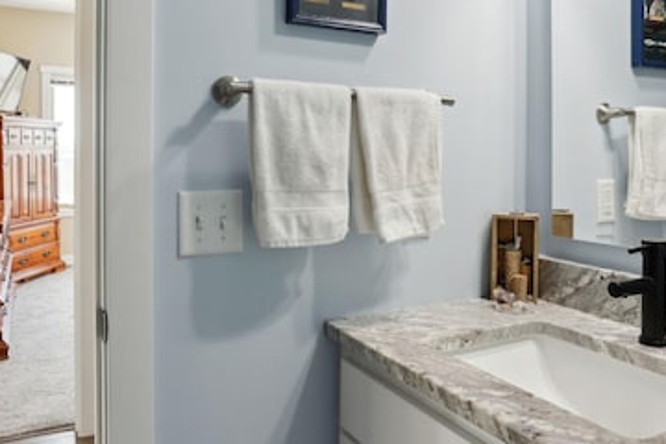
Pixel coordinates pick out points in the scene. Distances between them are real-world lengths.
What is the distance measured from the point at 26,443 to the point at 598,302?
2481 mm

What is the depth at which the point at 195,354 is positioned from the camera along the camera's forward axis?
1198 millimetres

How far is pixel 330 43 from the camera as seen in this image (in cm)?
128

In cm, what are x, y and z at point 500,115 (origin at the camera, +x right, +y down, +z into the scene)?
(44, -28, 152)

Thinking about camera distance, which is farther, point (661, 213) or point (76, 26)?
point (76, 26)

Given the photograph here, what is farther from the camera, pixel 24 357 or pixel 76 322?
pixel 24 357

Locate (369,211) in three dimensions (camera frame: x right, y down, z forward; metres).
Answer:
(0.08, -0.02, 1.23)

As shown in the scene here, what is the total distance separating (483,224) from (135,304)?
0.87 meters

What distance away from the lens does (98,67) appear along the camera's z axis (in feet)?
3.59

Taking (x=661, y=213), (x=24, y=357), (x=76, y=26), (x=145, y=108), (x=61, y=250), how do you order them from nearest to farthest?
1. (x=145, y=108)
2. (x=661, y=213)
3. (x=76, y=26)
4. (x=24, y=357)
5. (x=61, y=250)

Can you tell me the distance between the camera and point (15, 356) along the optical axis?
3709mm

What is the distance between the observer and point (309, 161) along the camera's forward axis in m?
1.15

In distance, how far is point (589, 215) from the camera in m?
1.44

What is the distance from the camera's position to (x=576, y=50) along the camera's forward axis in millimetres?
1427

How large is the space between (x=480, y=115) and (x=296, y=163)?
0.59 metres

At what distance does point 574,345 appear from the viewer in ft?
4.15

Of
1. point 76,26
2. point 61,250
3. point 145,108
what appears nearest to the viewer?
point 145,108

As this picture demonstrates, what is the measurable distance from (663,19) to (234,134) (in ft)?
3.15

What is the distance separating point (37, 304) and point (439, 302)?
439cm

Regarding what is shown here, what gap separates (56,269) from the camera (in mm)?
6284

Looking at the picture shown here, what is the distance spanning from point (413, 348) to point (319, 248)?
0.31 m

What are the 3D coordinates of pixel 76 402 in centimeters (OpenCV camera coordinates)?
(-116, 81, 279)
